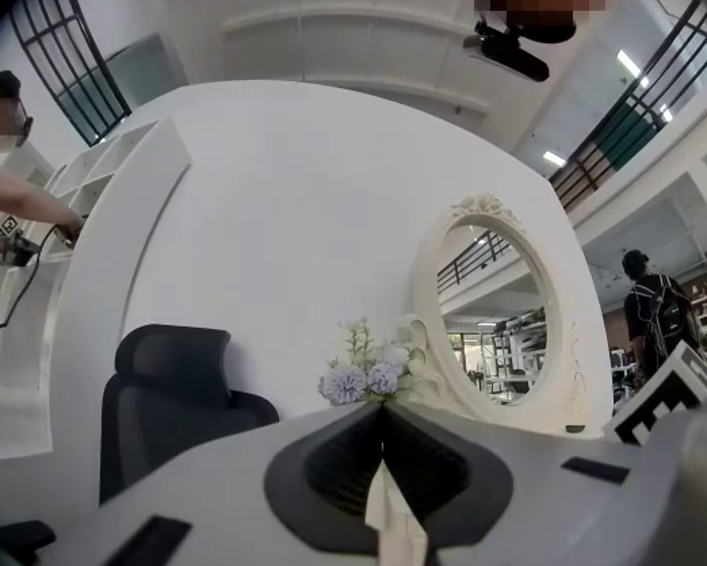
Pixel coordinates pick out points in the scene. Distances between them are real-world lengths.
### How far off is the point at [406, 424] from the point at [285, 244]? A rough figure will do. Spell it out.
fifty-eight centimetres

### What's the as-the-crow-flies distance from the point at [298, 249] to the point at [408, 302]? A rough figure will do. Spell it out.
thirty-four centimetres

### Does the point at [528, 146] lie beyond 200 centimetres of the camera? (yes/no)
yes

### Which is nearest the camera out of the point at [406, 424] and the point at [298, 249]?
the point at [406, 424]

